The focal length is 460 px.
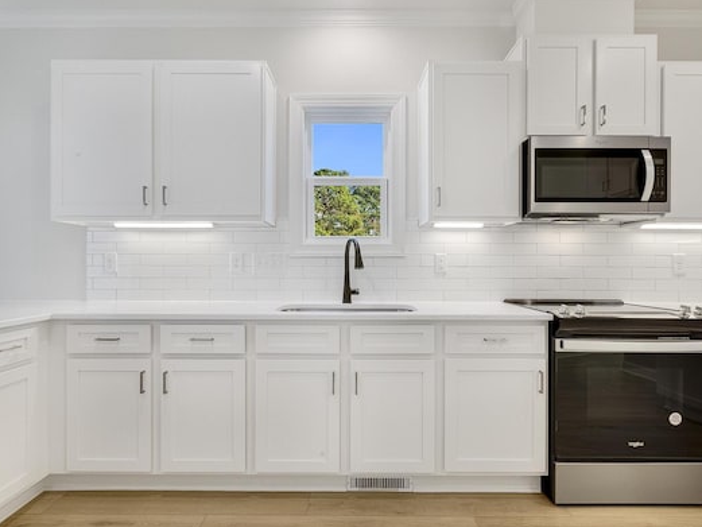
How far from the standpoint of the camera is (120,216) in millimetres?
2567

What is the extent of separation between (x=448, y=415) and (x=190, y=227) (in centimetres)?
188

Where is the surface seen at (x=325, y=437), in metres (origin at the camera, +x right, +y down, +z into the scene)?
(-0.13, 0.88, 2.33)

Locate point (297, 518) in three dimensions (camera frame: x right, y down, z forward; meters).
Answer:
(-0.25, 1.20, 2.18)

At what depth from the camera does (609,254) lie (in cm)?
292

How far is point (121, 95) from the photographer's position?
8.34ft

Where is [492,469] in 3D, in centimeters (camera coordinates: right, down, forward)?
(71, 104, 232)

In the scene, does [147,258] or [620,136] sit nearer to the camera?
[620,136]

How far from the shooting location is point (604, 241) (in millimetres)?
2917

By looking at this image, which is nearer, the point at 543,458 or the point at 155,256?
the point at 543,458

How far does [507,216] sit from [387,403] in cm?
121

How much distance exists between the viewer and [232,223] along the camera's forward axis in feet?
8.77

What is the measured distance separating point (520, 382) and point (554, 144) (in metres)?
1.26

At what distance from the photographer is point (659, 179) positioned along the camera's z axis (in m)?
2.42

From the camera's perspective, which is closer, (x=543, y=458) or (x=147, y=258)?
(x=543, y=458)

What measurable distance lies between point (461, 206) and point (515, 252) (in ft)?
2.05

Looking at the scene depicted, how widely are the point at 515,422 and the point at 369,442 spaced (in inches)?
29.1

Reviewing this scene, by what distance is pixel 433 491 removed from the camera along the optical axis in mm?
2410

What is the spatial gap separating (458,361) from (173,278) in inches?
72.0

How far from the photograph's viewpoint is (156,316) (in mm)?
2310

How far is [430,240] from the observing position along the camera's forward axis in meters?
2.95
